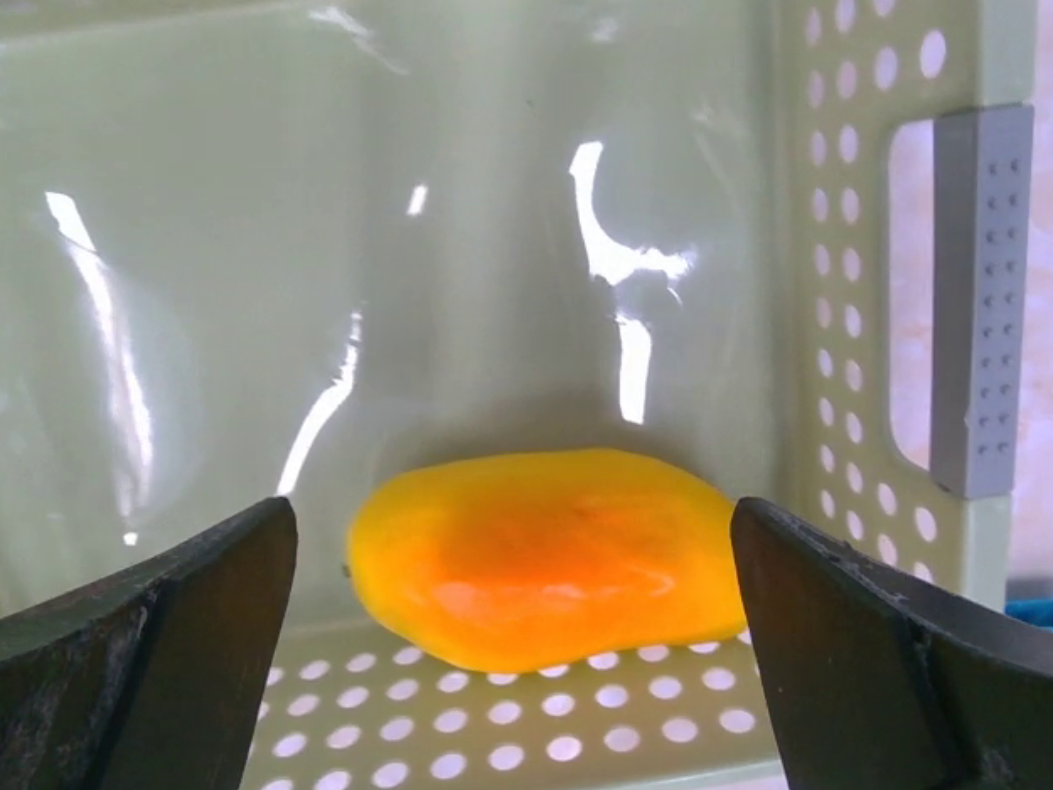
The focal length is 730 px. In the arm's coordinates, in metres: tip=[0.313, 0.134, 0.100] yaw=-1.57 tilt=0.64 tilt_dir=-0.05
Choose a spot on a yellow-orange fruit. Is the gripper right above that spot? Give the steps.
Yellow-orange fruit: pixel (551, 553)
Going straight down, the gripper lands at: (508, 412)
Gap right in the picture ≈ 0.011 m
Gap up in the picture ≈ -0.027 m
Picture right, in the arm's axes = (cos(yaw), sin(yaw)) = (cos(-1.57), sin(-1.57)) = (0.001, -1.000)
Picture up, in the arm's axes = (-sin(yaw), cos(yaw)) = (1.000, 0.001)
Move = gap right × picture right + gap up × picture up = 0.011 × (0.001, -1.000) + (-0.027) × (1.000, 0.001) = (-0.027, -0.011) m
New position = tip + move = (0.313, 0.134) + (-0.027, -0.011) = (0.286, 0.123) m
Length of the move = √((-0.027)² + (-0.011)²) = 0.029 m
Lined up (within 0.02 m)? 0.029 ≥ 0.02, so no
